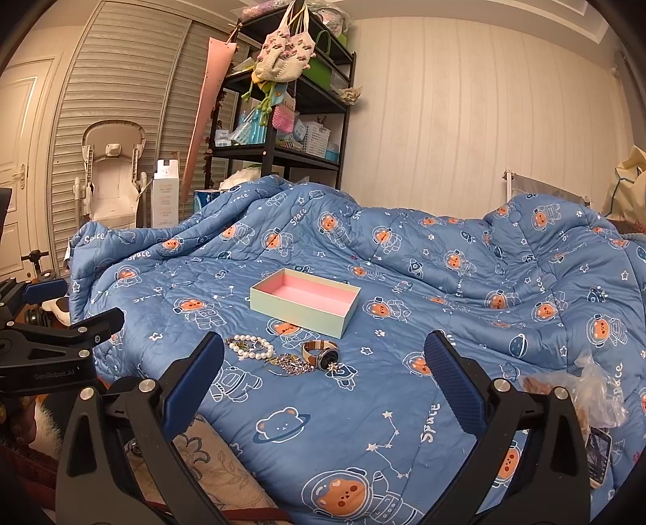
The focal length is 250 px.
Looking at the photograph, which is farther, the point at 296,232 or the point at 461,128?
the point at 461,128

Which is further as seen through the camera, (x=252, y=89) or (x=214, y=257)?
(x=252, y=89)

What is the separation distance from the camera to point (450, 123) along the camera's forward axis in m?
1.26

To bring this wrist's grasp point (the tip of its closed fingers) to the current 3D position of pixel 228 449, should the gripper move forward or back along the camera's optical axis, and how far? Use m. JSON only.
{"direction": "forward", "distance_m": 0.059}

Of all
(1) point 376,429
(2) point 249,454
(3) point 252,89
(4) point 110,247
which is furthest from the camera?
(3) point 252,89

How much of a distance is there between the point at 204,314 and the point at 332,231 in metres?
0.51

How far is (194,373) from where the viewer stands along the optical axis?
7.7 cm

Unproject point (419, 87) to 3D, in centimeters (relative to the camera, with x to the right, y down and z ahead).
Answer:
(65.8, -116.5, 128.4)

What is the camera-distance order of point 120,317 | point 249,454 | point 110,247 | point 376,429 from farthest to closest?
1. point 110,247
2. point 376,429
3. point 249,454
4. point 120,317

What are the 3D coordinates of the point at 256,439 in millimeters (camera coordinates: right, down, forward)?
(-72, 197, 215)

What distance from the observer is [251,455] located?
7.85 inches

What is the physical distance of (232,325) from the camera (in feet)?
1.37

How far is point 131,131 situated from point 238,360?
168.8cm

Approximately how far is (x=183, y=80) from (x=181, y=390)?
222.0 cm

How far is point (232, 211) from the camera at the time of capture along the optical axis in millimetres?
790

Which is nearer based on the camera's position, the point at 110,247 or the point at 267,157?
the point at 110,247

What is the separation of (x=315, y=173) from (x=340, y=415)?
5.779ft

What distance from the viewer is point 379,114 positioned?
1480 millimetres

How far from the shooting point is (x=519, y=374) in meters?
0.32

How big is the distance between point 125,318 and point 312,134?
1.36 meters

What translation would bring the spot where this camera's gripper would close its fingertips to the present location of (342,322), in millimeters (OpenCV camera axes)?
(36, 72, 299)

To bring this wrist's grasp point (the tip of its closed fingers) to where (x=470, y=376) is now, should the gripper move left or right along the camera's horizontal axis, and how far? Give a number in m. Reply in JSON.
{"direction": "right", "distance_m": 0.054}

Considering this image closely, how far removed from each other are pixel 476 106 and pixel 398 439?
174.1 cm

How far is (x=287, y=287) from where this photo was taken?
2.026 ft

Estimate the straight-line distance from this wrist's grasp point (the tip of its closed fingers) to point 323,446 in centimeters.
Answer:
18.8

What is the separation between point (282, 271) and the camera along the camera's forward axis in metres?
0.60

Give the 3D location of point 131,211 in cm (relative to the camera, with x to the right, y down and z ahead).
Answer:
(-118.4, -30.2, 118.3)
